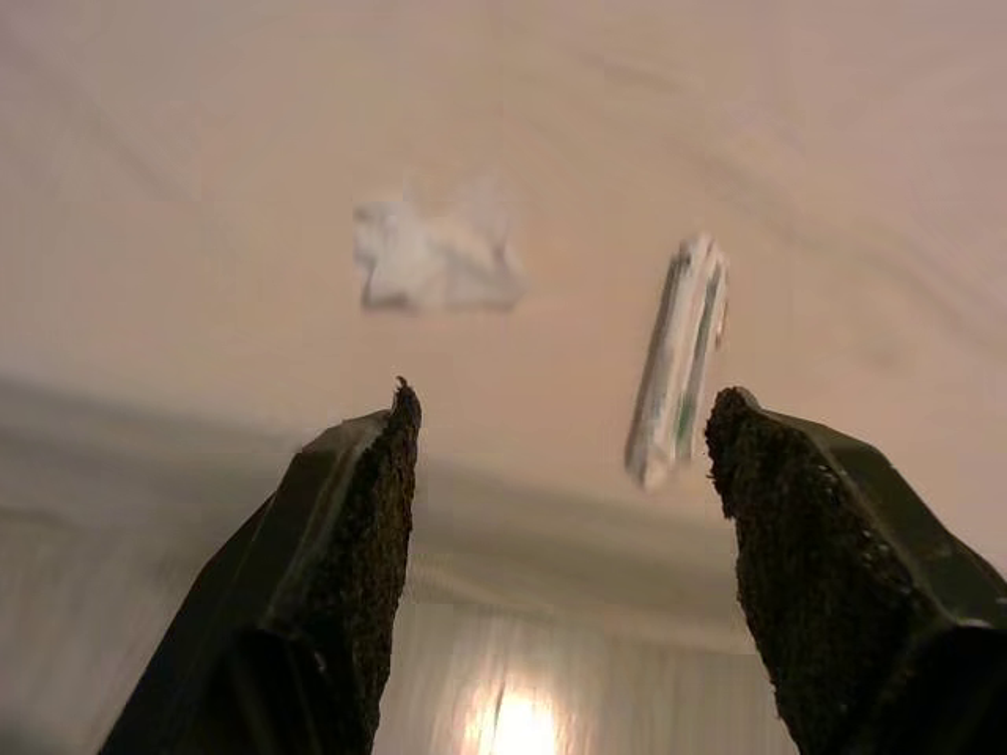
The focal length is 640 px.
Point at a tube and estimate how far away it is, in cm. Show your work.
Pixel: (678, 357)
Edges: (647, 356), (709, 370)
Apparent span = √((709 - 647)² + (370 - 356)²) = 64 px
Actual span ≈ 3.1 cm
Depth = focal length × actual span / apparent span = 640 × 3.1 / 64 = 31.0 cm
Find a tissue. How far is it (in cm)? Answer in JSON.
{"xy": [433, 260], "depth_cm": 31.3}
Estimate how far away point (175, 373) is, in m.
0.288
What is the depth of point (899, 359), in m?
0.327
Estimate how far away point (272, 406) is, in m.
0.287
